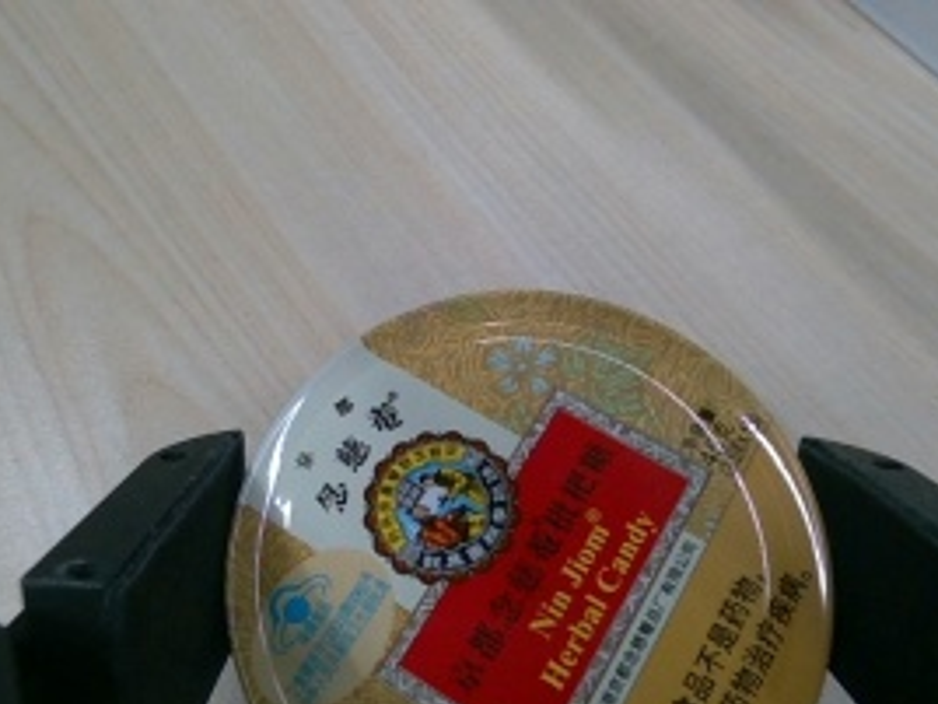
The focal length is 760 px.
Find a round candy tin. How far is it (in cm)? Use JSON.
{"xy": [530, 621], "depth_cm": 7.9}
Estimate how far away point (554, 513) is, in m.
0.08
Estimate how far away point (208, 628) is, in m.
0.08
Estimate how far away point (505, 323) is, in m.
0.09
